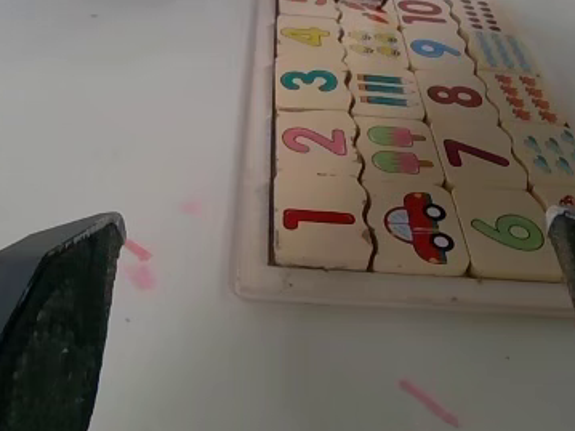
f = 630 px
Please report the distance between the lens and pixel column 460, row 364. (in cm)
16.1
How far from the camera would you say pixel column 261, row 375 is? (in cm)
15.3
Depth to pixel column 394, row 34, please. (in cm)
27.7
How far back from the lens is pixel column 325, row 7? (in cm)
28.9
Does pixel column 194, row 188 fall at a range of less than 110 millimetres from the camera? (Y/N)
N
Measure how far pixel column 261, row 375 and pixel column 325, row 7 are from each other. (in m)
0.194
